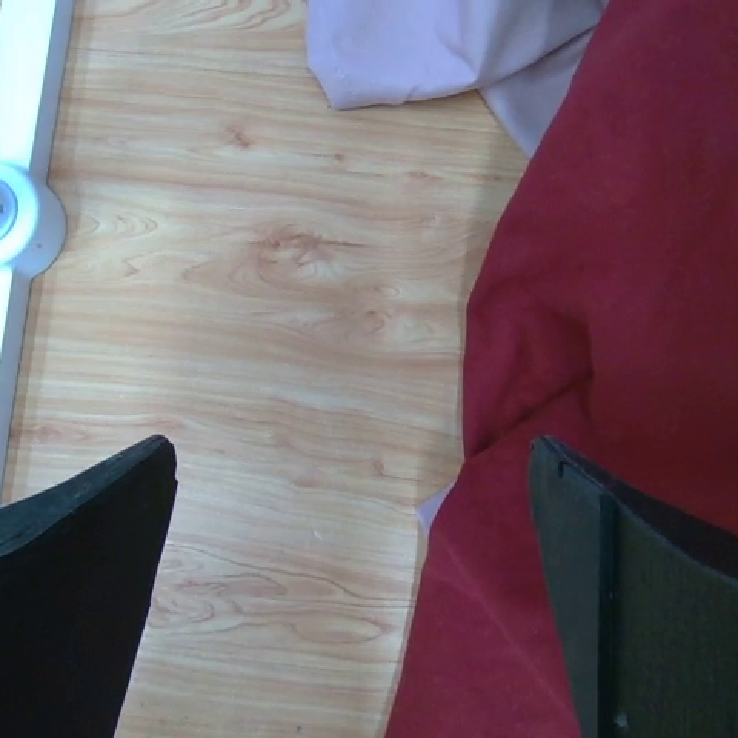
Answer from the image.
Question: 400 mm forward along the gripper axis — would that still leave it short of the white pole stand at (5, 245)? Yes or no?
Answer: No.

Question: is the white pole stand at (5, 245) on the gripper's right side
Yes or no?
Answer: No.

